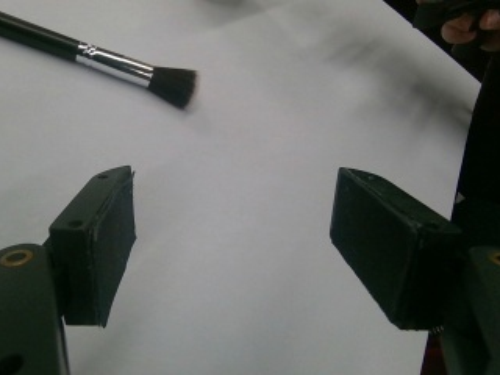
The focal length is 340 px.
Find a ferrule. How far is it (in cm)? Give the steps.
Position in the image: (130, 69)
Endpoints: (76, 50), (150, 77)
Apparent span = √((150 − 76)² + (77 − 50)²) = 79 px
Actual span ≈ 4.6 cm
Depth = focal length × actual span / apparent span = 340 × 4.6 / 79 = 19.8 cm
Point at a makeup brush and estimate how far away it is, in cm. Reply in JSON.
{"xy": [169, 82], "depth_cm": 21.5}
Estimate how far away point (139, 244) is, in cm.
16.8
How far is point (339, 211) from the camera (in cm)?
10.6
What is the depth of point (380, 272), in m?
0.08
